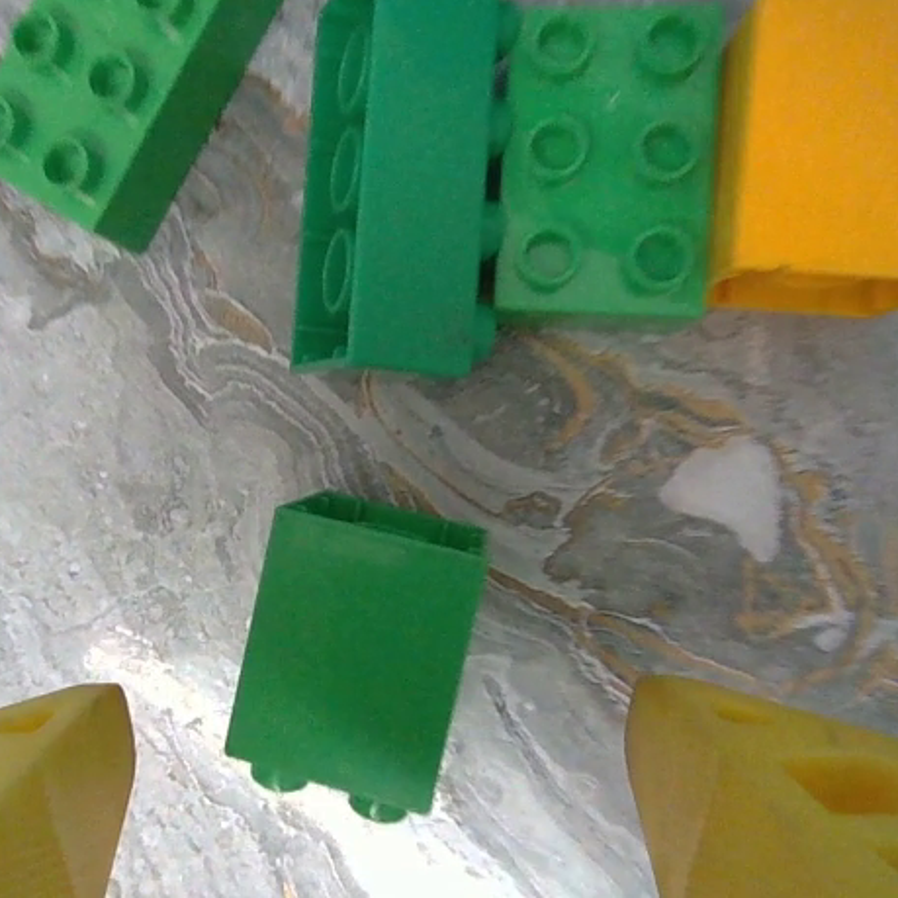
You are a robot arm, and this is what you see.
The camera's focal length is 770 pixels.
Q: Suppose the wrist-camera picture is spun 180 degrees. Of the orange-yellow brick located at (853, 208) or the green lego located at (120, 71), which ends up closer to the image's top?
A: the orange-yellow brick
Q: Would light from a torch held at the green brick located at (607, 188) have to travel right or left across the picture to reach the orange-yellow brick located at (853, 208)?
A: right
Q: If something were placed exactly halfway between the green brick located at (607, 188) and the green lego located at (120, 71), would it appear to the left of the green brick located at (607, 188)?
A: yes
Q: The orange-yellow brick located at (853, 208) never gets reached by a sideways scan starting at the image centre if the scan goes which way, right or left?
A: left
Q: If the photo is cropped starting at the upper edge, would the orange-yellow brick located at (853, 208) be removed before the green lego located at (120, 71)?
A: no
Q: Would panning the wrist camera slightly left bring the green lego located at (120, 71) nearer the image centre?
A: yes
